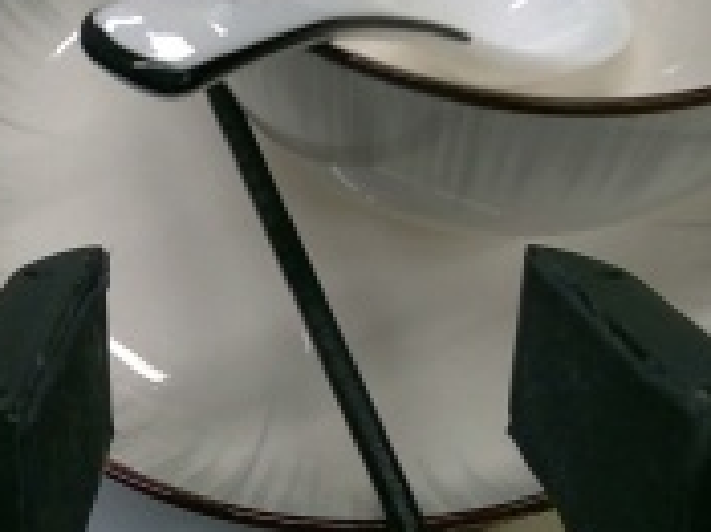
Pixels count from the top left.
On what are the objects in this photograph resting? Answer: They are resting on a large, glossy, pale plate with a dark brown rim.
Length of the straight line joining the white ceramic spoon at 278,18 and point 469,379? Use mm. Answer: 82
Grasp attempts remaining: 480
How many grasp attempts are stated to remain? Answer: There are 480 grasp attempts remaining.
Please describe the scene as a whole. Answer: A pale bowl with a dark brown rim sits on a similarly rimmed plate, and a white spoon with a dark edge rests in the bowl. A thin dark stick extends diagonally across the plate from beneath the spoon's handle. Two dark gripper jaws enter the view from the left and right sides.
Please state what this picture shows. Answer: The picture shows a close view of pale tableware, including a bowl, a plate and a white spoon with a dark edge, along with a thin dark stick and two dark gripper jaws.
Which of these is closer to the viewer: point 518,391 or point 237,375? Answer: point 518,391
Depth estimate for point 75,144, please. Use mm. Answer: 190
Tell me which of point 469,379 and the white ceramic spoon at 278,18 is more distant from the lens. Answer: point 469,379
